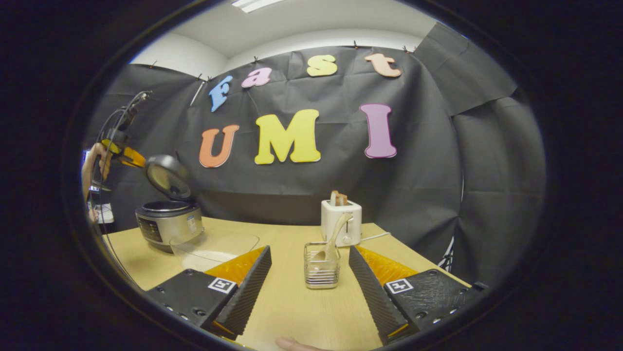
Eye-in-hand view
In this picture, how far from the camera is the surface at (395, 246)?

~0.444 m

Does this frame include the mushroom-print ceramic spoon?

nope

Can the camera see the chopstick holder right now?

yep

